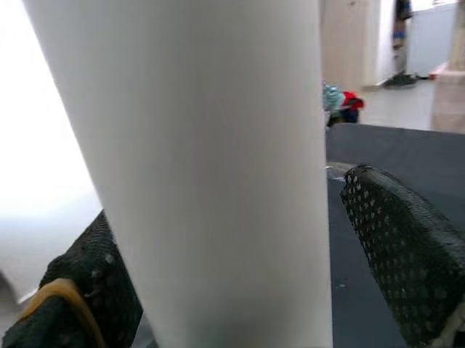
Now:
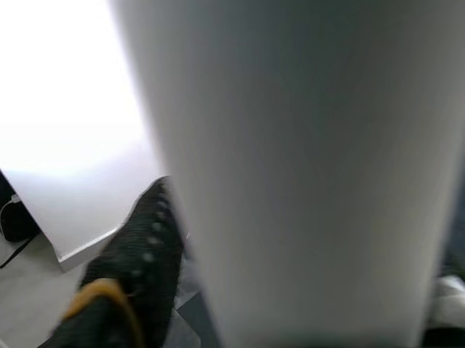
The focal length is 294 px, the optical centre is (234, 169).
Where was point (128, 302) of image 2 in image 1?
on the gripper
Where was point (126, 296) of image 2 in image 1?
on the gripper
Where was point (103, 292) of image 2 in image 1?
on the gripper
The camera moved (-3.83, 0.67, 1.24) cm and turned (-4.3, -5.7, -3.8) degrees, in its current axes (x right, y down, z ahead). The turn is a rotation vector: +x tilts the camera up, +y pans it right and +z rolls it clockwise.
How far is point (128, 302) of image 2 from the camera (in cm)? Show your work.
Match in image 1: it moves with the camera, so can't triangulate
Estimated depth ≈ 7.7 cm
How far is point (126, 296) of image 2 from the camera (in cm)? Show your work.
Match in image 1: it moves with the camera, so can't triangulate
Estimated depth ≈ 7.7 cm
